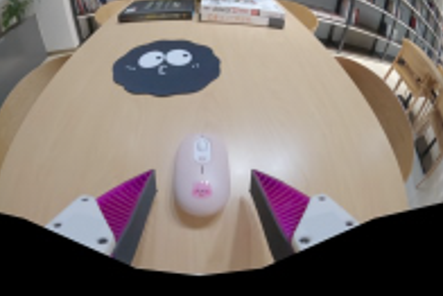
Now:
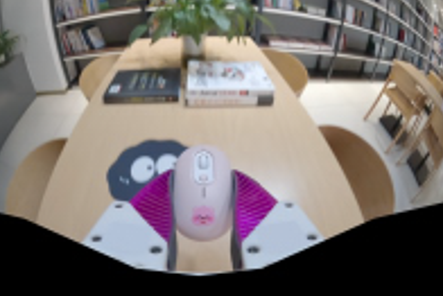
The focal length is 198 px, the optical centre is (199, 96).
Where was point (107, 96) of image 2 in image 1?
[122, 15]
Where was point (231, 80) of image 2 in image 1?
[243, 4]
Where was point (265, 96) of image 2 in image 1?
[276, 18]
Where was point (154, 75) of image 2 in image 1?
[170, 1]
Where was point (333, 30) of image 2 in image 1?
[346, 2]
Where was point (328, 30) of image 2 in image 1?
[342, 2]
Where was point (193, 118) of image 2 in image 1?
[205, 29]
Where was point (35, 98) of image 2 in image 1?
[45, 57]
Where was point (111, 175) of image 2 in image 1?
[118, 65]
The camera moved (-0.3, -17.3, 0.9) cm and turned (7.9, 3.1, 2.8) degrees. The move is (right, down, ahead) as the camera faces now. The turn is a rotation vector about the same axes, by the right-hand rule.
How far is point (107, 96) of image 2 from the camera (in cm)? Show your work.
Same point in image 1: (122, 15)
Lens distortion: too large to triangulate
Estimated depth ~ 57.9 cm
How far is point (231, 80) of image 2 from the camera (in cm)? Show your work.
Same point in image 1: (243, 4)
Lens distortion: too large to triangulate
Estimated depth ~ 61.1 cm
